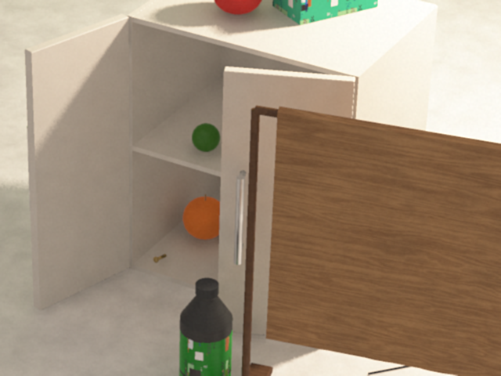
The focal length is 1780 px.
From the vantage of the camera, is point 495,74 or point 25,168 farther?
point 495,74

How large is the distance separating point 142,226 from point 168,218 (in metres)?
0.080

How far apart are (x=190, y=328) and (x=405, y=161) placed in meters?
0.384

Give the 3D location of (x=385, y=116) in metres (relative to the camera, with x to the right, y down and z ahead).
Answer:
(0.180, -0.095, 2.378)

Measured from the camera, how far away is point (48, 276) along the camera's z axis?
8.101ft

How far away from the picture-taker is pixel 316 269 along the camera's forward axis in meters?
2.166

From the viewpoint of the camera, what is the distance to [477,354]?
2157mm

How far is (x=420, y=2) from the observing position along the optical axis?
2.455 m

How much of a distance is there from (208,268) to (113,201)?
181mm

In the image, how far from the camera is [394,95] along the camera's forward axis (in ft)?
7.828

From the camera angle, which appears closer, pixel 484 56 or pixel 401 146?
pixel 401 146

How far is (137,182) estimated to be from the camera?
99.48 inches

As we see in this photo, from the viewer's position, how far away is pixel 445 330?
215.3cm

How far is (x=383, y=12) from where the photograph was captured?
2.424 meters

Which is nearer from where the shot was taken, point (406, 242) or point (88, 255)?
point (406, 242)

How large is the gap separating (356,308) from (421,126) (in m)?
0.432

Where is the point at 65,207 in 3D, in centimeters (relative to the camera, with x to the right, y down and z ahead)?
(-25.3, 2.7, 243.9)

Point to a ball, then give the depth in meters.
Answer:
(206, 137), 2.450 meters
